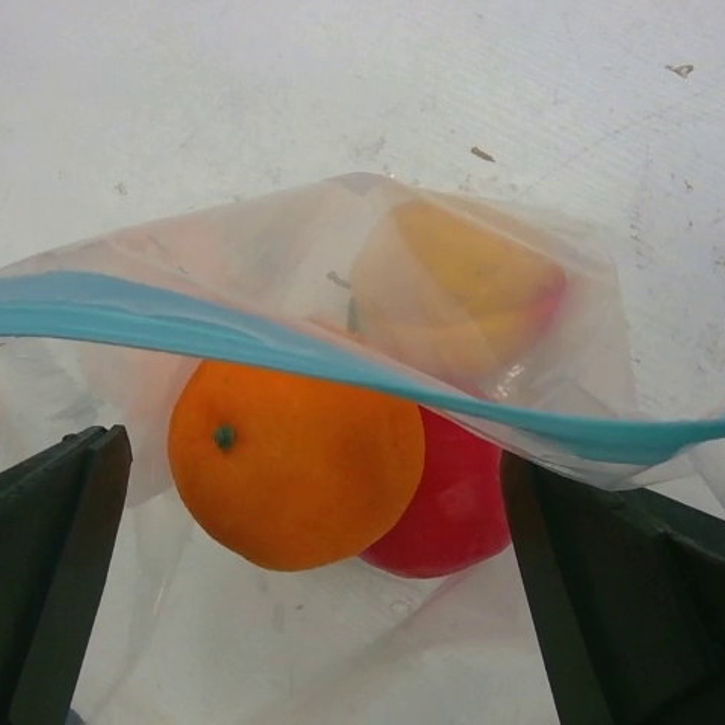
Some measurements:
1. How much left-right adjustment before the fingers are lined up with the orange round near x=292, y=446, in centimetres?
left: 0.5 cm
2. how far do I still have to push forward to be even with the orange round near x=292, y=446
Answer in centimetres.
0.8 cm
